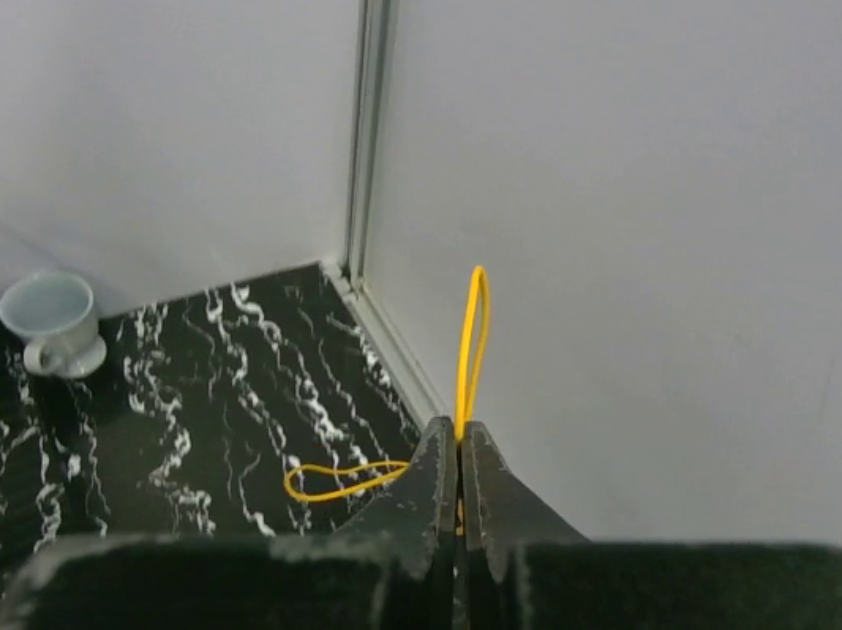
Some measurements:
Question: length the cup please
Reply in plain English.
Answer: I make the cup about 4.5 in.

